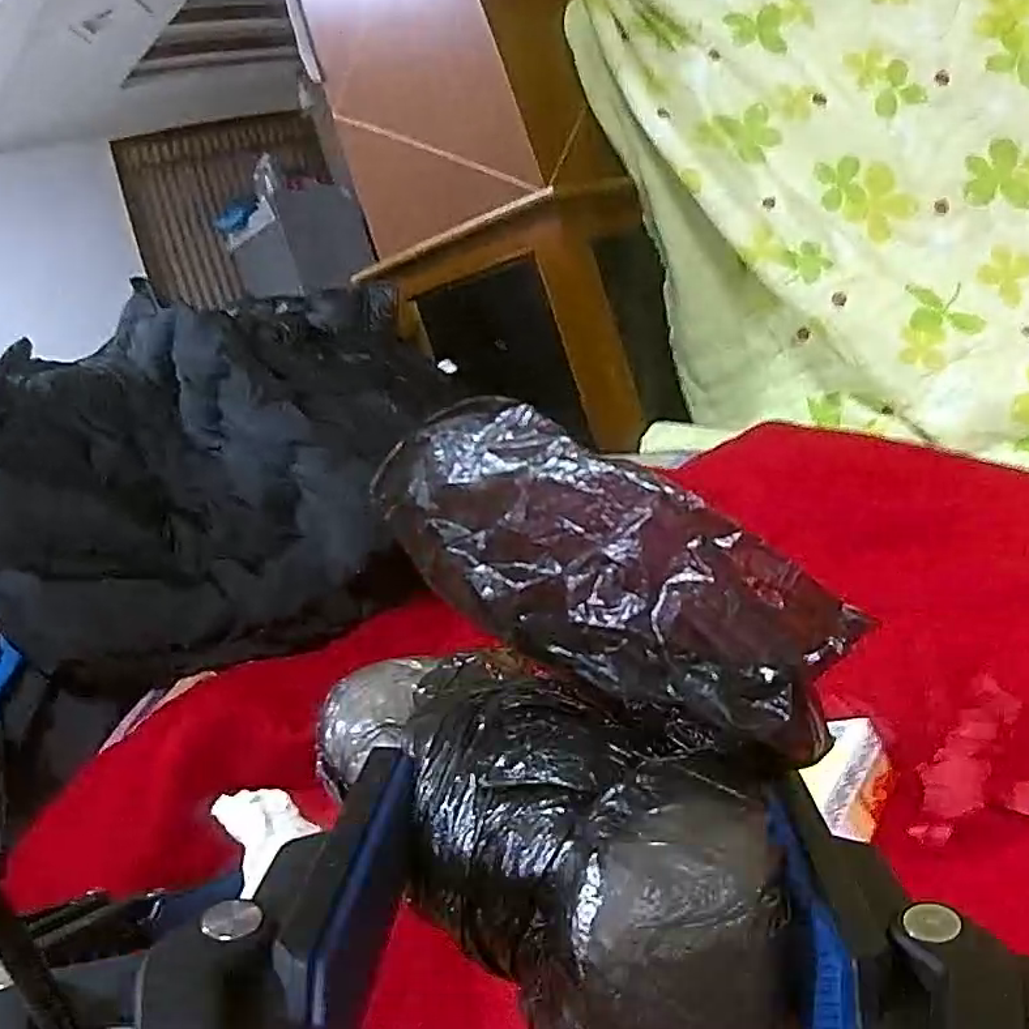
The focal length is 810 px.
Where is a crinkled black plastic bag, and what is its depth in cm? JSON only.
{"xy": [590, 560], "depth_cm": 11.6}
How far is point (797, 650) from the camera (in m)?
0.11
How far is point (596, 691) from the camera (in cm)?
11.8
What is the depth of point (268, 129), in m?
4.37
